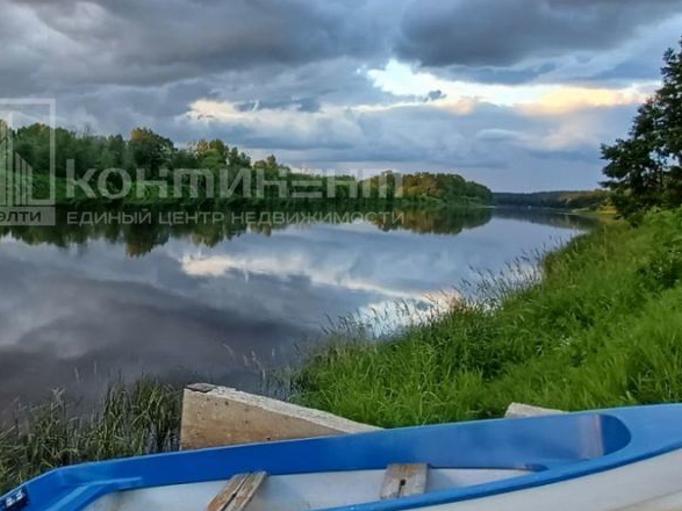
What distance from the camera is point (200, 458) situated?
16.7 ft

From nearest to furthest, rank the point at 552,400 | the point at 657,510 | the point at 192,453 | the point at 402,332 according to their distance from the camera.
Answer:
the point at 657,510 < the point at 192,453 < the point at 552,400 < the point at 402,332

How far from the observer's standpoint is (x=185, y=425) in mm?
6253

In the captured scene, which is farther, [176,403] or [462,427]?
[176,403]

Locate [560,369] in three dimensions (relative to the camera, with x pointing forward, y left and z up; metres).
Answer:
(7.05, -2.00, -1.05)

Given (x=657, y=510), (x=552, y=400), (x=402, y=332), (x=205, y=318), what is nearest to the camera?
(x=657, y=510)

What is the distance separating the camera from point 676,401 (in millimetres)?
5597

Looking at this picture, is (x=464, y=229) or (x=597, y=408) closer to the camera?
(x=597, y=408)

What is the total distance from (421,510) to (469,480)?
41.8 inches

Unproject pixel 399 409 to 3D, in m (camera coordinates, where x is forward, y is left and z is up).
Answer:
(6.58, -0.45, -1.42)

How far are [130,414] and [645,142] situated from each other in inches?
578

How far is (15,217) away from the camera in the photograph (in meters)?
38.5

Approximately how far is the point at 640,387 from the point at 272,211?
205 feet

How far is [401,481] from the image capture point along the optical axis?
4637mm

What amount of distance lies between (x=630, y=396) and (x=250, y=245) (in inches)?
1024

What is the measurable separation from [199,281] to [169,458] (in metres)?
14.3

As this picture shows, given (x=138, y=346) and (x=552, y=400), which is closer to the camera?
(x=552, y=400)

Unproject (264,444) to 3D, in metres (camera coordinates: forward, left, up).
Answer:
(5.00, 0.63, -1.40)

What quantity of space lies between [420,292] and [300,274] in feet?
14.0

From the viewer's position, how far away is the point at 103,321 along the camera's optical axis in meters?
13.3

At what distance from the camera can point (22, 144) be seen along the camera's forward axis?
6002 centimetres

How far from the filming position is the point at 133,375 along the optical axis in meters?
9.69

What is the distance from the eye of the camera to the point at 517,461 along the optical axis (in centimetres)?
485
